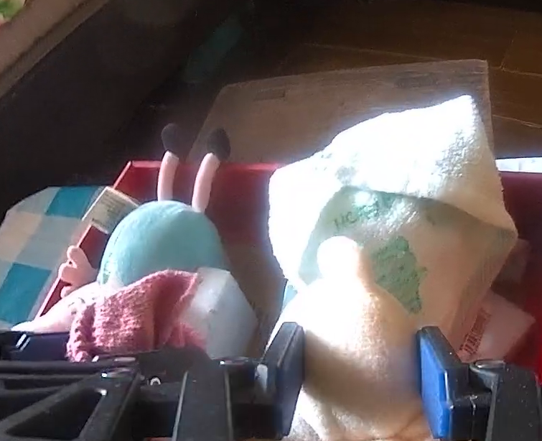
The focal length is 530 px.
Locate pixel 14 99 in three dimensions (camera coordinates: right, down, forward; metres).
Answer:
(-0.314, -0.142, 0.584)

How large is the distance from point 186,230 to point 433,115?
0.492 feet

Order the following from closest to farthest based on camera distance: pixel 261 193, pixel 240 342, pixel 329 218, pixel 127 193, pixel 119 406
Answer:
pixel 119 406 → pixel 329 218 → pixel 240 342 → pixel 261 193 → pixel 127 193

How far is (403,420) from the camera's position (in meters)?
0.124

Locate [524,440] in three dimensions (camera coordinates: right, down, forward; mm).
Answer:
(35, 32, 65)

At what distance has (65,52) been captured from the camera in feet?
2.042

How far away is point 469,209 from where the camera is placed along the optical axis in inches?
8.79

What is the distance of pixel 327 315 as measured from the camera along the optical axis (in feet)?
0.442

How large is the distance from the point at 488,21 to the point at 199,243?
32.50 inches

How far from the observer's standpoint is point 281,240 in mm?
247

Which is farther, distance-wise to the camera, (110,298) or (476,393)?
(110,298)

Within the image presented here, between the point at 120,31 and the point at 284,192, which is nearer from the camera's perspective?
the point at 284,192

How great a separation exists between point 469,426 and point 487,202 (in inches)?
6.14

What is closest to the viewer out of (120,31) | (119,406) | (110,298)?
(119,406)

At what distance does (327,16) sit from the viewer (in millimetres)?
1067

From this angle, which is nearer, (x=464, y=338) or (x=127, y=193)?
(x=464, y=338)

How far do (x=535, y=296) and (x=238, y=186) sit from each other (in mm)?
181

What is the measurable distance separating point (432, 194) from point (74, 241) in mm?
325

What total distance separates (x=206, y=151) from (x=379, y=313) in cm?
21.7

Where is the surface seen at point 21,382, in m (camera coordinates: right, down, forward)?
(-0.067, 0.042, 0.125)

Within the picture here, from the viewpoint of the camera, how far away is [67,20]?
61.3 centimetres

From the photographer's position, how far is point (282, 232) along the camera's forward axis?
24.8cm

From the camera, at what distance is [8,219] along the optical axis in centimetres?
49.4
